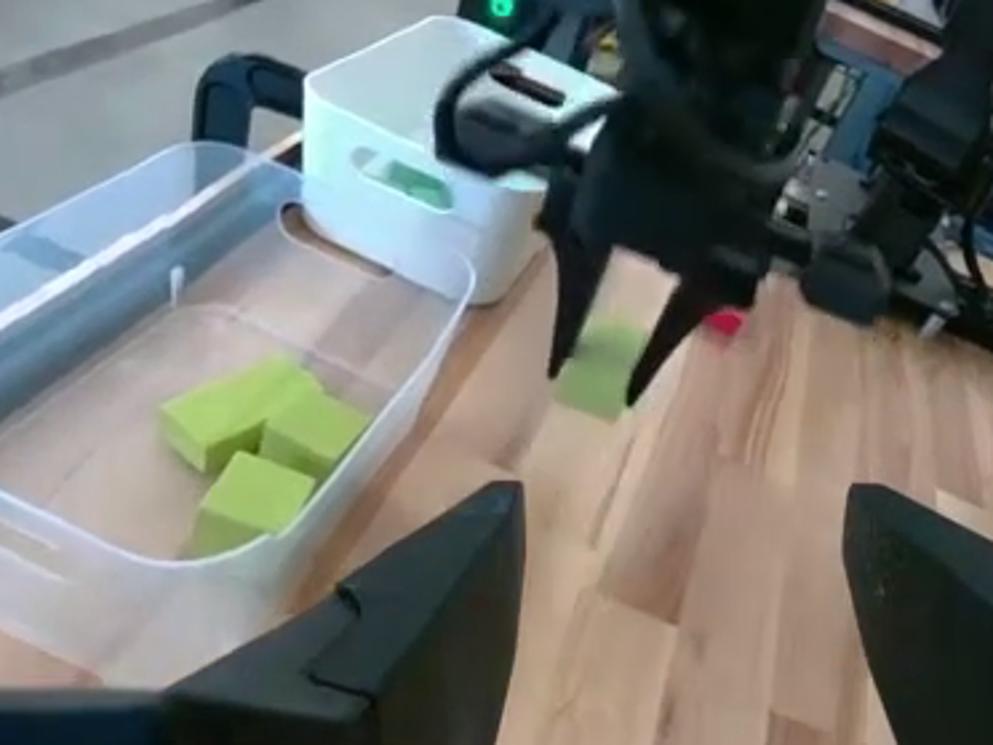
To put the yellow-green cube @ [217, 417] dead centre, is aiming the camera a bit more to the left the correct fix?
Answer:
Yes.
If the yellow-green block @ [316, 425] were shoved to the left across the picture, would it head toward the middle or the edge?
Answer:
The edge.
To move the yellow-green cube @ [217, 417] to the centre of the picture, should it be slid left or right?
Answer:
Right.
